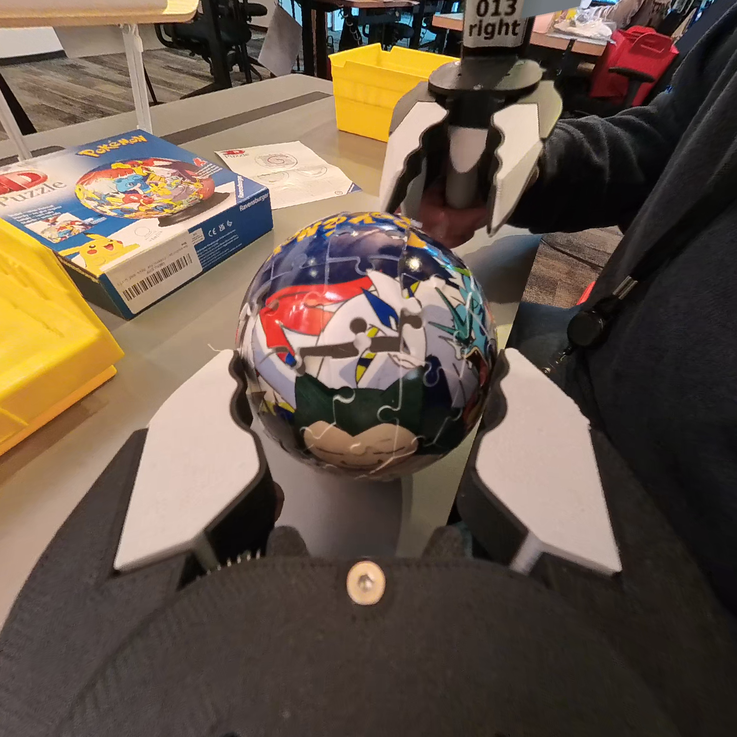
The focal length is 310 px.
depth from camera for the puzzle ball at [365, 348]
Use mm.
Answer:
~102 mm
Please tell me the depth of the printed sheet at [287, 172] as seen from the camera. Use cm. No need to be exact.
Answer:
~47 cm
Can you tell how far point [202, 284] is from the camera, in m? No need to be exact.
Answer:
~0.31 m
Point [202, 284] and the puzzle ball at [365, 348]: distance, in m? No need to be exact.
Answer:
~0.27 m
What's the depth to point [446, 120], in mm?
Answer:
~196 mm
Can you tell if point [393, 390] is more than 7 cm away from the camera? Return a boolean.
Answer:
true
